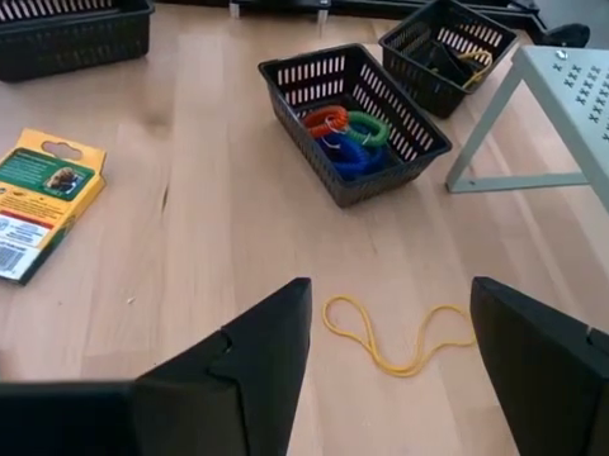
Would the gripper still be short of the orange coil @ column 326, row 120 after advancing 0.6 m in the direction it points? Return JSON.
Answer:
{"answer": false}
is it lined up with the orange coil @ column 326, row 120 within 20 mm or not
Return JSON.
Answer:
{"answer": false}
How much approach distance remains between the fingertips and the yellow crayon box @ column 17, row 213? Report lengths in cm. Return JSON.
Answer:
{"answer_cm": 17.8}
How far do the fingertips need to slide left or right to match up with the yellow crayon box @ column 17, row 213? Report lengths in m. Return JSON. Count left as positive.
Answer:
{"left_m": 0.252}
